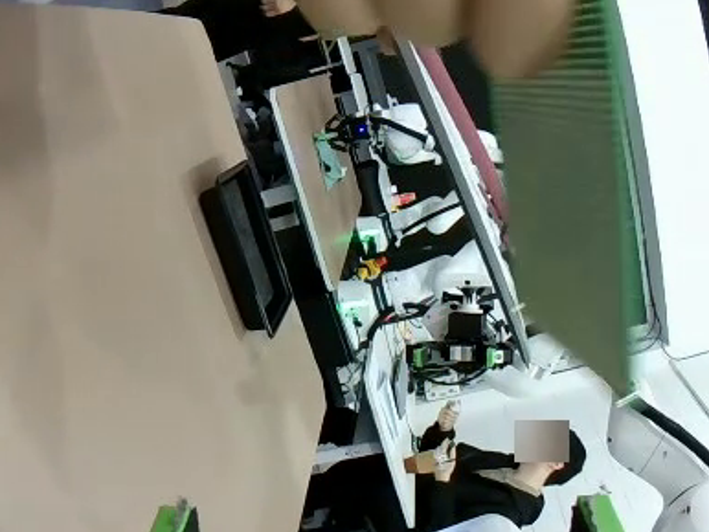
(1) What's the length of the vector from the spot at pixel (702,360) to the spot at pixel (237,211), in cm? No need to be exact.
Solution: A straight line from the spot at pixel (702,360) to the spot at pixel (237,211) would be 475 cm long.
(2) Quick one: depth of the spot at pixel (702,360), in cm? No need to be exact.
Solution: The camera sees the spot at pixel (702,360) at a depth of 455 cm.
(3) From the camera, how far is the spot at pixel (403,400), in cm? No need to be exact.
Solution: The distance between the lens and the spot at pixel (403,400) is 250 cm.
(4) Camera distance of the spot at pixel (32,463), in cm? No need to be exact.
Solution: Measured from the camera, the spot at pixel (32,463) is 32 cm away.
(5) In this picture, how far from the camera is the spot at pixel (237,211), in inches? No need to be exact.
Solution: The spot at pixel (237,211) appears at a camera distance of 30 in.
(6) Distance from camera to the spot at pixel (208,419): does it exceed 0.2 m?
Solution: yep
